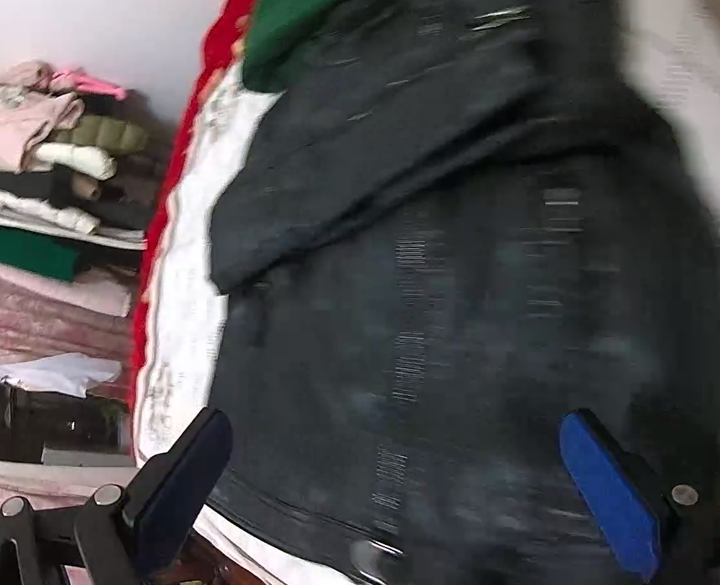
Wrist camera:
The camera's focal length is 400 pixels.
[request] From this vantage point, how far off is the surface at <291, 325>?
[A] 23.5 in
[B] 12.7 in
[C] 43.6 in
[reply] [B]
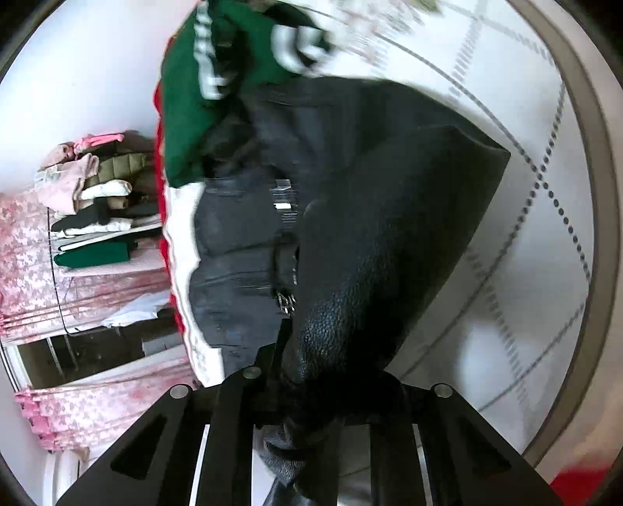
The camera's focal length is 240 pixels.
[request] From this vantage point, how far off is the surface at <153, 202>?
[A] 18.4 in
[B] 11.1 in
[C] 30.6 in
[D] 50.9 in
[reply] [D]
